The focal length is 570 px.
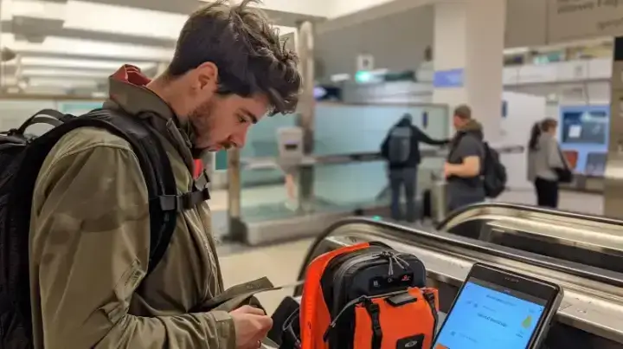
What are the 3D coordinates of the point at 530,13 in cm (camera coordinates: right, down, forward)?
(178, -131, 466)

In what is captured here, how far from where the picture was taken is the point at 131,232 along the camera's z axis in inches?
42.3

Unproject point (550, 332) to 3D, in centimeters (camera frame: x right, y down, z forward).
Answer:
(72, 48, 173)

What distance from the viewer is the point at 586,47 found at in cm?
1261

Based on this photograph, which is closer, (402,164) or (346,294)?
(346,294)

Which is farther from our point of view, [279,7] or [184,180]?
[279,7]

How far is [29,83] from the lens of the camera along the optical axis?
58.9ft

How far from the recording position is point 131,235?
1072 mm

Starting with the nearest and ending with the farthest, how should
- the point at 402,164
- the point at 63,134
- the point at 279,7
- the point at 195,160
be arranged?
the point at 63,134 < the point at 195,160 < the point at 279,7 < the point at 402,164

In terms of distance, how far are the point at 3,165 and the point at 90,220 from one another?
310mm

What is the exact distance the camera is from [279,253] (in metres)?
6.68

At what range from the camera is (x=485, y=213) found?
340 cm

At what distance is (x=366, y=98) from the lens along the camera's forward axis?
59.1 feet

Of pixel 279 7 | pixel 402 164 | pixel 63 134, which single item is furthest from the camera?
pixel 402 164

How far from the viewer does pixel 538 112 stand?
12.2 metres

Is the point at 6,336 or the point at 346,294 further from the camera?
the point at 346,294

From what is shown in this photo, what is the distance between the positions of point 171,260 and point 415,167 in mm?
6822

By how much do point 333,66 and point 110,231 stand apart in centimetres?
1668

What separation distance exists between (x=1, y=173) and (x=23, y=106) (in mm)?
4691

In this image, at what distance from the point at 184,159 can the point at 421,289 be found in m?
0.75

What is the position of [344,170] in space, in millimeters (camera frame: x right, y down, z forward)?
(497, -65, 8562)

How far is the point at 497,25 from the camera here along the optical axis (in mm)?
8406

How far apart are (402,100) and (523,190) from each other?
5.26m
